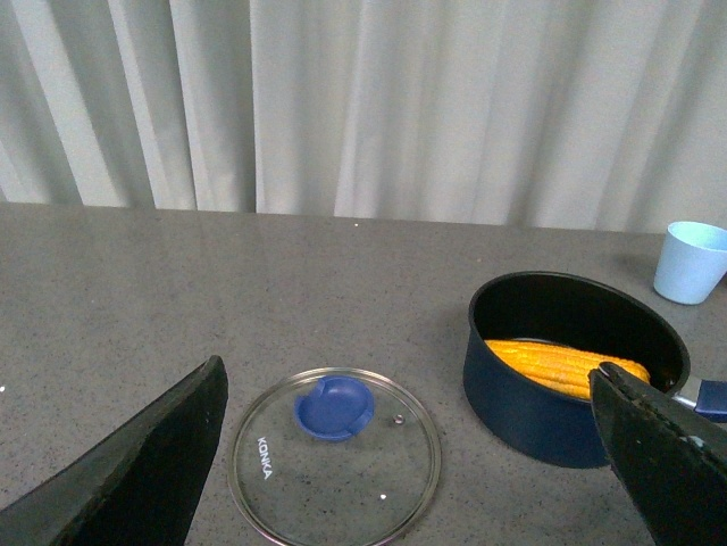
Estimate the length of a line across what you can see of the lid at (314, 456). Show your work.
Real span: about 16.4 cm
Edge pixels: (230, 456), (441, 456)
Span in the image = 441 - 230 = 211 px
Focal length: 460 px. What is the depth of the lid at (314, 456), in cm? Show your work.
Distance from the camera = focal length * real span / span in the image = 460 * 16.4 / 211 = 35.8 cm
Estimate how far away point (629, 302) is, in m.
0.401
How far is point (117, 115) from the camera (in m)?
0.697
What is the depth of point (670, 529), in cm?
7.8
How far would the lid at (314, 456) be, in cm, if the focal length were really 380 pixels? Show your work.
Distance from the camera = focal length * real span / span in the image = 380 * 16.4 / 211 = 29.5 cm
